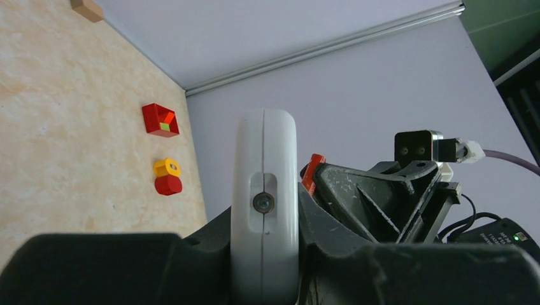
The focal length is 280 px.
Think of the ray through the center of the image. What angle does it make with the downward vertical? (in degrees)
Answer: approximately 83°
